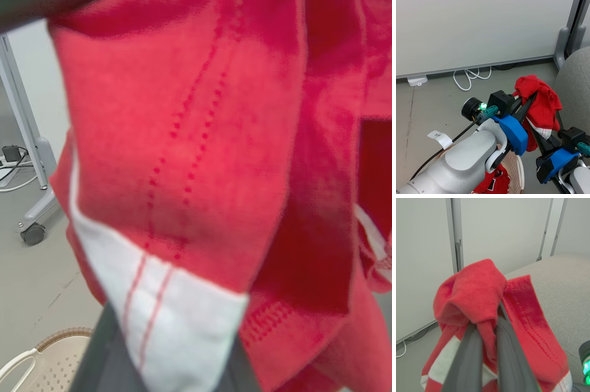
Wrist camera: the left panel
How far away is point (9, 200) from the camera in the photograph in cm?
106.2

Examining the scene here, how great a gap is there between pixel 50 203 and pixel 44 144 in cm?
17.0

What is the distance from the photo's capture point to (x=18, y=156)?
129.8cm

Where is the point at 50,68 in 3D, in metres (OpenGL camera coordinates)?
(-0.357, 0.312, -0.751)

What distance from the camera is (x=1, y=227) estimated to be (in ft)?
3.071

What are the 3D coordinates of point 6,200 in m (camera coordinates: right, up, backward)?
(-0.670, -0.018, -1.063)

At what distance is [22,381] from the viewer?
413 mm

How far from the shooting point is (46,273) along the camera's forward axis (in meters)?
0.767

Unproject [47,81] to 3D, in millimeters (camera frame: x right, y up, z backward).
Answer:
(-373, 287, -769)

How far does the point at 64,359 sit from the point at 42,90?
2.125 ft

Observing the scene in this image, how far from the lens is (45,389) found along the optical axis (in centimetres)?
44.5

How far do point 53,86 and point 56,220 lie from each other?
1.304ft

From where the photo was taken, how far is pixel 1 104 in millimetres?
2071

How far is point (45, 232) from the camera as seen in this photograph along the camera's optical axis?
0.899 m

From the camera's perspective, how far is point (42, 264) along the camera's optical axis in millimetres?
794
